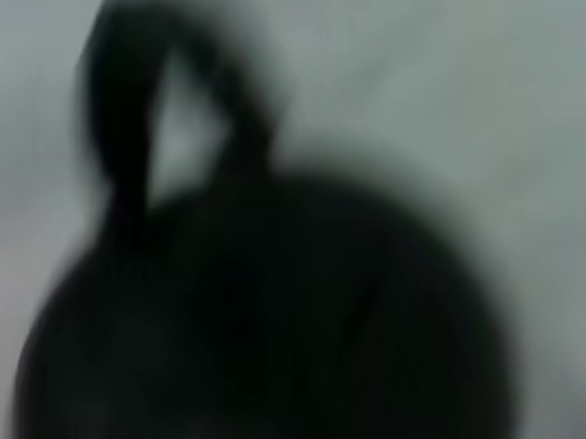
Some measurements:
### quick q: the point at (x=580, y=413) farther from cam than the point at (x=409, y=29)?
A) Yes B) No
B)

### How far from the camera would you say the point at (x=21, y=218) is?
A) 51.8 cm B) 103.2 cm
A)

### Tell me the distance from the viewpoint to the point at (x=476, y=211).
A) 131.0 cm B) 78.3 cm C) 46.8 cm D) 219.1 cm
C)

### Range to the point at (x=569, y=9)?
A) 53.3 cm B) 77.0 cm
A)

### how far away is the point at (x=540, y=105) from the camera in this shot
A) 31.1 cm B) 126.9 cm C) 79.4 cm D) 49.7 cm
D)

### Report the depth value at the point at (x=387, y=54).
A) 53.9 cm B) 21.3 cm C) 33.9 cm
A)

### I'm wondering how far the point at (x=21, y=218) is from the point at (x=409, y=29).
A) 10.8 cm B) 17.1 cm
B)

